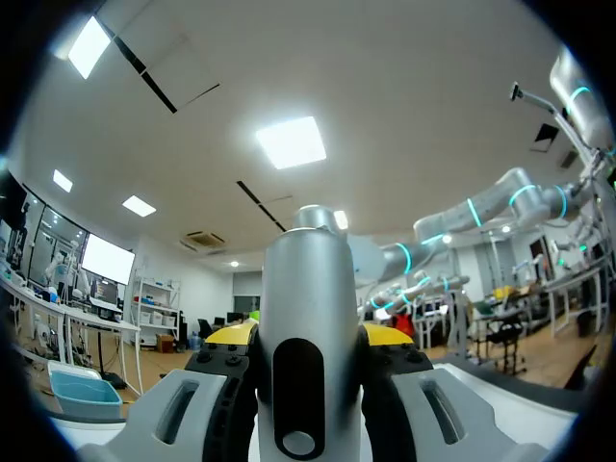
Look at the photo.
Q: Give me the range from the camera to the point at (x=253, y=141). Round it. Write numbers in words.
A: One hundred eighty-nine centimetres.
Q: Depth of the point at (x=158, y=354) from the viewer? Round it. Write numbers in words.
A: Two hundred fifty-three centimetres.
Q: The point at (x=232, y=165) is how far from the camera? Round it. Write numbers in words.
A: Two hundred seventeen centimetres.
Q: Need the farther of the point at (x=192, y=86) and the point at (x=263, y=175) from the camera.
A: The point at (x=263, y=175).
Q: Depth reading at the point at (x=444, y=93)? Round it. Write numbers in words.
A: One hundred twenty-four centimetres.
Q: how far the point at (x=232, y=165) from the point at (x=192, y=86)
Round it. Write numbers in words.
A: One hundred twelve centimetres.
